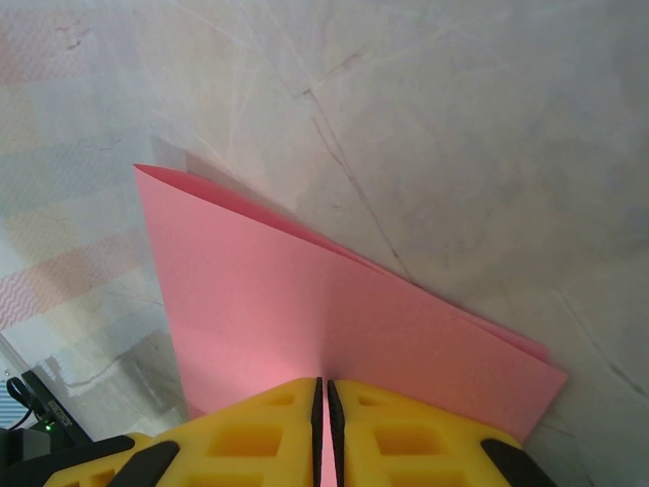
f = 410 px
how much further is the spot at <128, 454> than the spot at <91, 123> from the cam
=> The camera's distance to the spot at <128, 454> is greater than its distance to the spot at <91, 123> by 2.9 cm.
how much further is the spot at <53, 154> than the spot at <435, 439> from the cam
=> The camera's distance to the spot at <53, 154> is greater than its distance to the spot at <435, 439> by 7.9 cm.
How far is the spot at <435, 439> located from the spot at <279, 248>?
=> The distance of the spot at <435, 439> from the spot at <279, 248> is about 4.4 cm.
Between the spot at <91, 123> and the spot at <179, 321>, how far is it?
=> The spot at <91, 123> lies at a distance from the spot at <179, 321> of about 6.4 cm.
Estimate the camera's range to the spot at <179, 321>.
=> In this image, the depth of the spot at <179, 321> is roughly 12.2 cm.
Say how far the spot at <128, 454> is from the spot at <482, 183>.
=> The Euclidean distance from the spot at <128, 454> to the spot at <482, 183> measures 15.7 cm.
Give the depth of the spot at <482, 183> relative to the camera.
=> The spot at <482, 183> appears at a camera distance of 5.3 cm.
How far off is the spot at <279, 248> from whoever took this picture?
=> In this image, the depth of the spot at <279, 248> is roughly 8.1 cm.
